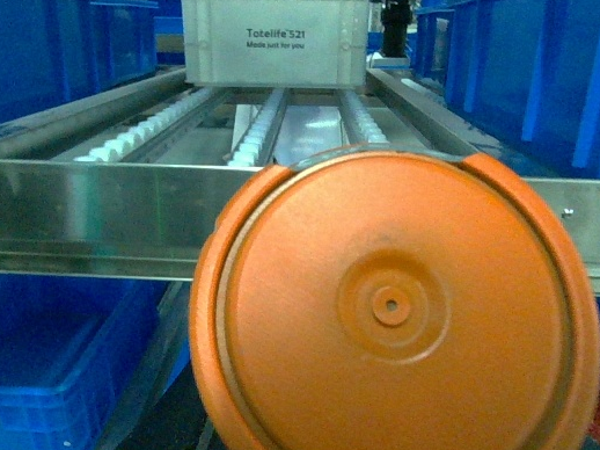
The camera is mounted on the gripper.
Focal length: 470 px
Query: Estimate the camera's range to the round orange cap at (392, 314). Round it. Tell me briefly.
Result: About 7cm.
Query: Which has the lower depth value, point (23, 401) or point (104, 338)? Tell me briefly.
Result: Should be point (23, 401).
Query: depth from camera for point (294, 35)
Round it. Tell me briefly.
Result: Estimated at 93cm.
Query: Distance between the round orange cap at (392, 314) and point (104, 338) please
Round it. Tell me briefly.
Result: Close to 79cm.
Query: How far back from the lens is point (534, 24)? Round it. Tell me briefly.
Result: 46cm from the camera.
Query: Tell me how far into the scene point (121, 341) sits, measured from the camera. Round it. Tell me briefly.
Result: The depth is 84cm.
Query: distance camera point (254, 71)
Round it. Tell me briefly.
Result: Maybe 96cm.
